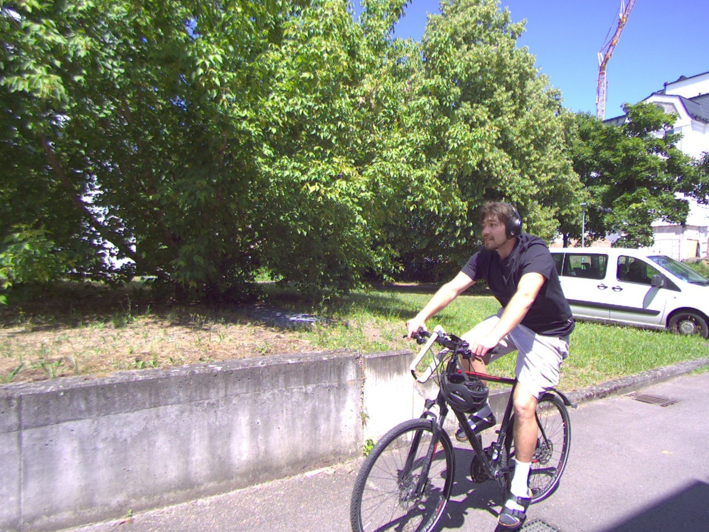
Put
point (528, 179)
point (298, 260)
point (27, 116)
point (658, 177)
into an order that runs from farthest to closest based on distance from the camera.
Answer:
point (658, 177), point (528, 179), point (298, 260), point (27, 116)

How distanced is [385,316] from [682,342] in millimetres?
5187

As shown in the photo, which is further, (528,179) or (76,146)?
(528,179)

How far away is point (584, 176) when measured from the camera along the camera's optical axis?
26627 mm

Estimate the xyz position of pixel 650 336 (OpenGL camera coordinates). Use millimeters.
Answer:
(5242, -1201, -7843)

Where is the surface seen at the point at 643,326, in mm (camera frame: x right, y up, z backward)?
(5897, -1181, -9028)

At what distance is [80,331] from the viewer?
151 inches

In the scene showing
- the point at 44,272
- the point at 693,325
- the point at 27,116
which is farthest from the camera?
the point at 693,325

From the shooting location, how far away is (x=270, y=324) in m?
4.72

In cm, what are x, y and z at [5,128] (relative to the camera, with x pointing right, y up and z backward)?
(-374, 141, -468)

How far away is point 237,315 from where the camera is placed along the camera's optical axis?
5214mm

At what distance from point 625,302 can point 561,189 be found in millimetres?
17132

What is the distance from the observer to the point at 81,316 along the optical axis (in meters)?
4.72

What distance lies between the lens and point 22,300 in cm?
572

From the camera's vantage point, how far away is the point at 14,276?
4184 millimetres

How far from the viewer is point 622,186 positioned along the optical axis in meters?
26.4

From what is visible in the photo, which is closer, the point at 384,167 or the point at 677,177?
the point at 384,167

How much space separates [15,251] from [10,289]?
104 centimetres

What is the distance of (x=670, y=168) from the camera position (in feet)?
77.4

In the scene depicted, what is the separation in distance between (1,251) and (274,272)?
4.83m

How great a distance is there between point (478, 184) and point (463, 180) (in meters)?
0.63

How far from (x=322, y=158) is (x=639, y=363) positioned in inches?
203

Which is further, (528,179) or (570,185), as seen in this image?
(570,185)
